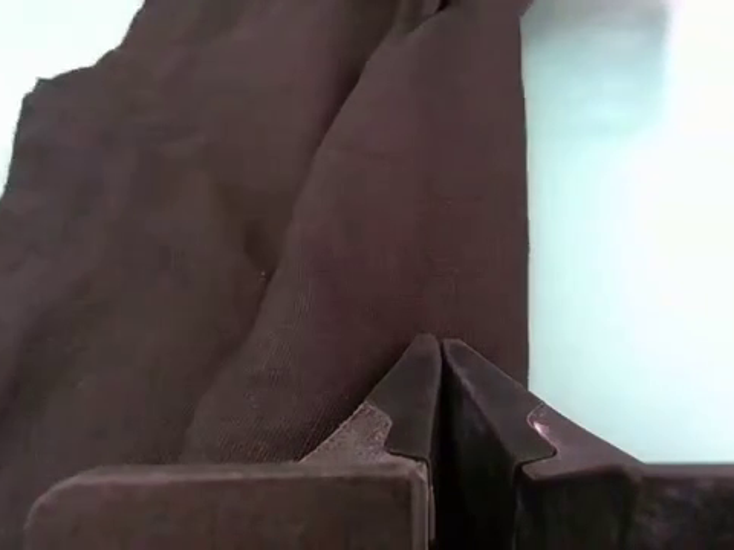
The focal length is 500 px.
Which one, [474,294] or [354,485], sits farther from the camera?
[474,294]

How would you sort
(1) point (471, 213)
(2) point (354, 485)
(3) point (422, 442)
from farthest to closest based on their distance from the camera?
1. (1) point (471, 213)
2. (3) point (422, 442)
3. (2) point (354, 485)

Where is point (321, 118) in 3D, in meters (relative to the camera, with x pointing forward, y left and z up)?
(0.156, 0.014, 0.049)

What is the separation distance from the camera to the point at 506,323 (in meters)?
0.113

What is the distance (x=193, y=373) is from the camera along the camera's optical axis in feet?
0.434

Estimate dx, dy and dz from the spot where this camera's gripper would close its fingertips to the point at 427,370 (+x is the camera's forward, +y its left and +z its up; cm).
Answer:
(-2.1, 0.5, 0.2)

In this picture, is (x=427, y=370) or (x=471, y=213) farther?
(x=471, y=213)

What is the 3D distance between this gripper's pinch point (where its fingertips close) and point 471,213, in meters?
0.040

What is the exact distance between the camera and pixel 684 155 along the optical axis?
0.133m

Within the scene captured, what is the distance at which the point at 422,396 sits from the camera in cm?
7.7

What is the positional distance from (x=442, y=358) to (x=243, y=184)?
0.087 metres

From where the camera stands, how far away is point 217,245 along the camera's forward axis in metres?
0.144

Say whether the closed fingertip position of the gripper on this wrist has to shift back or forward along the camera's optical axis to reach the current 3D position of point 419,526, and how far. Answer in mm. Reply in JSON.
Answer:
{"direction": "back", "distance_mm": 71}

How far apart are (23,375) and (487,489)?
0.134 metres

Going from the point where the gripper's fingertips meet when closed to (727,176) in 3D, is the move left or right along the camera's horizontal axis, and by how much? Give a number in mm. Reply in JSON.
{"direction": "right", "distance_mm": 82}

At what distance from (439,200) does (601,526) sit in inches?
3.78

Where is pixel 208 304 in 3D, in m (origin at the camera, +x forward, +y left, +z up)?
(0.139, 0.043, -0.008)

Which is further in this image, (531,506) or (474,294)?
(474,294)

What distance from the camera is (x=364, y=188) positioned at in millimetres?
129

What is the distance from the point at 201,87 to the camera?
0.548 feet

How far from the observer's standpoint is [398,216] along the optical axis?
0.125m

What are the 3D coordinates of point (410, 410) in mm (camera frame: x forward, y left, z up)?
(72, -6, -20)

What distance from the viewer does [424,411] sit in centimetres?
7.2

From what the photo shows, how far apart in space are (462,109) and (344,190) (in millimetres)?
44

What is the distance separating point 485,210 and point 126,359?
0.105 m

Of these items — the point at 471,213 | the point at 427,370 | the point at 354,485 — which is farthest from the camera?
the point at 471,213

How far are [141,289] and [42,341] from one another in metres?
0.031
